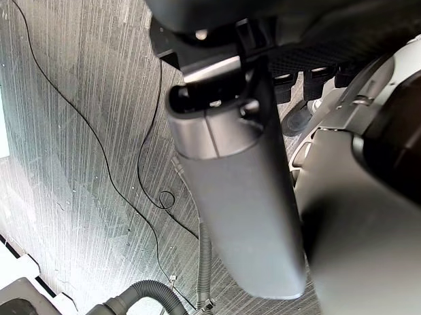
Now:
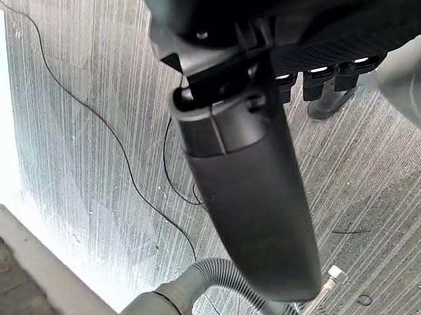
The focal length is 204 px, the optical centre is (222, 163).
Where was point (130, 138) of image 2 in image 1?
[110, 144]
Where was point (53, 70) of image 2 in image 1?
[40, 63]
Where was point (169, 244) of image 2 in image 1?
[138, 229]
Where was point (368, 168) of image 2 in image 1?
hidden
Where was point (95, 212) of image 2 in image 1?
[78, 191]
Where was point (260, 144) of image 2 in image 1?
moved
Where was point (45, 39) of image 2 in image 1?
[32, 31]
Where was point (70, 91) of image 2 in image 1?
[56, 87]
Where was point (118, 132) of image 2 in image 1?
[99, 135]
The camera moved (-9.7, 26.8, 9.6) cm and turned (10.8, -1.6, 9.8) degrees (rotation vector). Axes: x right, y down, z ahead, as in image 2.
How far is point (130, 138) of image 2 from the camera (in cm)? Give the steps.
Match in image 1: (110, 144)
Lens distortion: small
Without the rotation = (110, 144) rotated by (-10.8, 1.6, -9.8) degrees = (118, 201)
Shift in y = 201 - 138 = 63 px
Pixels from centre = 201 - 163 = 38 px
Depth = (focal length × move down - pixels from centre × move ahead) / shift = (204 × 26.8 - 38 × 9.6) / 63 = (5467.2 - 364.8) / 63 = 5102.4 / 63 = 81.0 cm
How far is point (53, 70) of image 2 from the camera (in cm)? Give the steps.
Match in image 1: (40, 63)
Lens distortion: small
Without the rotation = (40, 63) rotated by (-10.8, 1.6, -9.8) degrees = (50, 137)
Shift in y = 137 - 70 = 67 px
Pixels from centre = 137 - 163 = -26 px
Depth = (focal length × move down - pixels from centre × move ahead) / shift = (204 × 26.8 - (-26) × 9.6) / 67 = (5467.2 - (-249.6)) / 67 = 5716.8 / 67 = 85.3 cm
